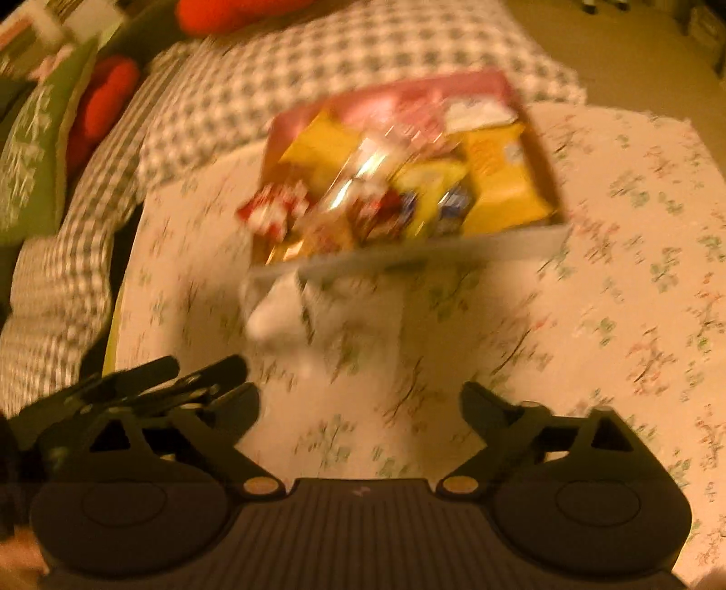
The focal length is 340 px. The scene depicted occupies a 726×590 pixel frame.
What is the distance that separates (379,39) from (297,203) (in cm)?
21.8

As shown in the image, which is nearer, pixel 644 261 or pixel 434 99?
pixel 644 261

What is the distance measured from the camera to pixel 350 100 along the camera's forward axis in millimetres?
309

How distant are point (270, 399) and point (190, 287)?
0.16 metres

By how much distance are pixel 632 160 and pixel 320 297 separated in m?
0.34

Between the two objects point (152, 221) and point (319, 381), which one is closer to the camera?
point (319, 381)

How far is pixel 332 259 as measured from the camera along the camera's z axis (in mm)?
244

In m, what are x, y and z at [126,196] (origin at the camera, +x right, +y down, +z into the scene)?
(-0.358, -0.173, 0.406)

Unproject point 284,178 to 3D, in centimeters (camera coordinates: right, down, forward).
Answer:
(-7.7, -13.2, 31.9)

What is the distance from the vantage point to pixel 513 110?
0.853ft

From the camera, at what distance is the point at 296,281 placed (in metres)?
0.27

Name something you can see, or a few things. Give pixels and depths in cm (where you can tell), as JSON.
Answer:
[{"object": "blurred white packet", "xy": [281, 312], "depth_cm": 25.1}, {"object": "floral tablecloth", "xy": [612, 317], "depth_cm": 20.9}, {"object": "green cushion", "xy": [32, 150]}, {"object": "grey checked blanket", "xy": [317, 59], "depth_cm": 30.1}]

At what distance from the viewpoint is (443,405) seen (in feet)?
0.76

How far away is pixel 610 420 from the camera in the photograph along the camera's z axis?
2.68 inches

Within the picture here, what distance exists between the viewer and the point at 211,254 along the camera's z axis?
1.116 ft

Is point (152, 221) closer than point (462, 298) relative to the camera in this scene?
No

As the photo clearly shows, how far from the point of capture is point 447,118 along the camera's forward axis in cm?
26.0

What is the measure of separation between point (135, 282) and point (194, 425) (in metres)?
0.39
